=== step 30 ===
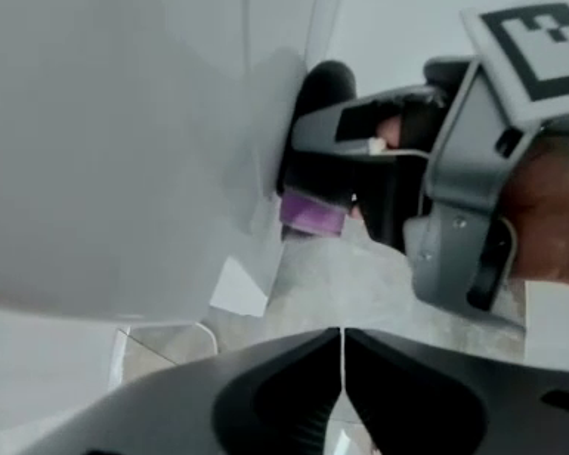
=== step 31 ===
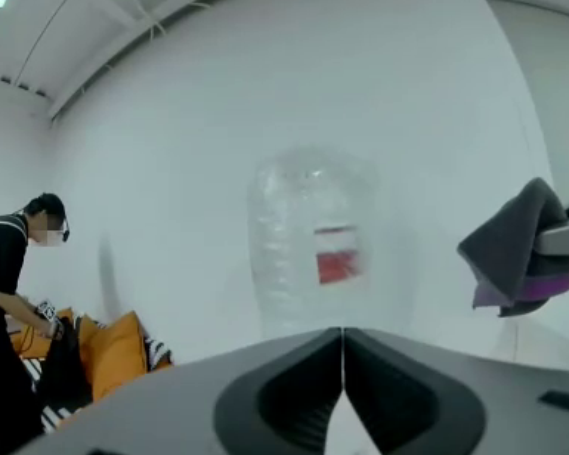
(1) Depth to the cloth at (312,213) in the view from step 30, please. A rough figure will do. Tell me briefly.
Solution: Roughly 6 in.
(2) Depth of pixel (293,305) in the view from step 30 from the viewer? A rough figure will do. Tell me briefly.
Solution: Estimated at 19 in.
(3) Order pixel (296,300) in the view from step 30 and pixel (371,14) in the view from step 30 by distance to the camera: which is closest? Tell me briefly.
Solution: Pixel (371,14) in the view from step 30 is closer.
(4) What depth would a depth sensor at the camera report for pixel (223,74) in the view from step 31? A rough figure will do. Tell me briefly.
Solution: Close to 39 in.
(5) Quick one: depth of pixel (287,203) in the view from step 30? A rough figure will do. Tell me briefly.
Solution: It's 6 in away.
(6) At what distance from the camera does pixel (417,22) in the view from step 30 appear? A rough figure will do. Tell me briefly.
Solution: I'd estimate 9 in.
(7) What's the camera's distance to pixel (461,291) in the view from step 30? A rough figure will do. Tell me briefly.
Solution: It's roughly 4 in from the lens.
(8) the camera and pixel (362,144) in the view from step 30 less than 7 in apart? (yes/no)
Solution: yes
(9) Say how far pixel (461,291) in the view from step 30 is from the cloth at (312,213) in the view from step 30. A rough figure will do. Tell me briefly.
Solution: The distance is about 4 in.
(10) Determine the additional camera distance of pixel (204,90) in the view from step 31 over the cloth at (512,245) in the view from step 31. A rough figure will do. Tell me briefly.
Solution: 35 in more distance.
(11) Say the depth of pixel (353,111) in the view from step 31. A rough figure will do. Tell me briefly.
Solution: 30 in or so.
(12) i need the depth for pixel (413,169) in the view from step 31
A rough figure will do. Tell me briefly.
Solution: I'd estimate 26 in.
